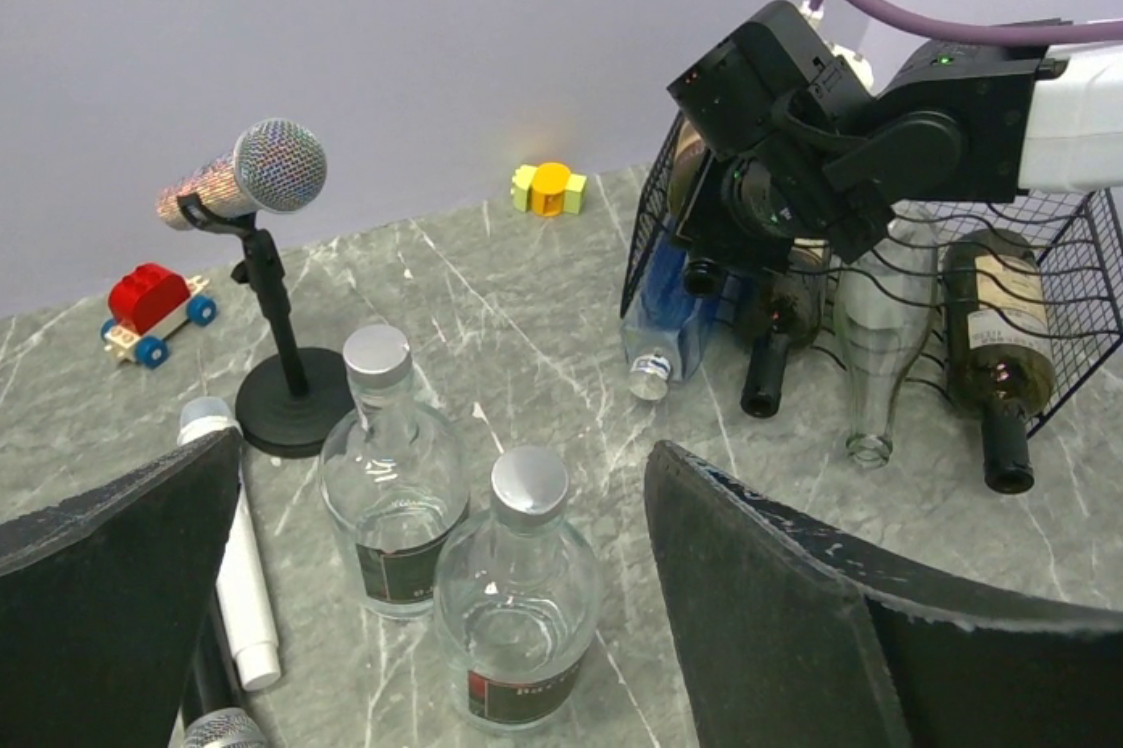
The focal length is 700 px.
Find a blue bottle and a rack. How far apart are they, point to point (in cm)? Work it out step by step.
Blue bottle: pixel (669, 319), depth ~ 58.5 cm
Rack: pixel (1067, 224), depth ~ 67.0 cm
Offset in the image plane ~ 42.6 cm
Depth offset = 67.0 - 58.5 = 8.5 cm
Total distance = sqrt(offset in the image plane**2 + depth offset**2) = sqrt(42.6**2 + 8.5**2) = 43.4 cm
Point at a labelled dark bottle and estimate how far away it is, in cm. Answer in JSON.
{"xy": [1001, 369], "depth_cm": 56.2}
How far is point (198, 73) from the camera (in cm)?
61.2
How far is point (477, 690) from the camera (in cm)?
38.2
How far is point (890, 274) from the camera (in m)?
0.63
